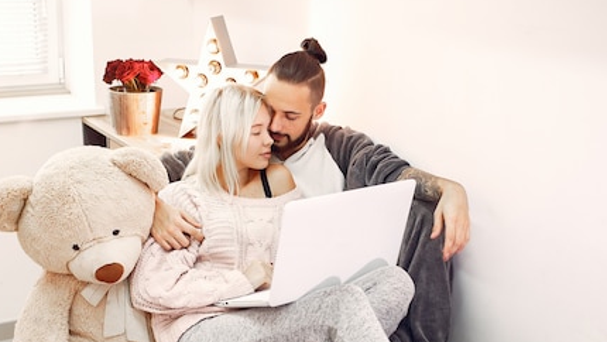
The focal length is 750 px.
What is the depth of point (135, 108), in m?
2.39
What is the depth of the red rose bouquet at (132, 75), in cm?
238.5
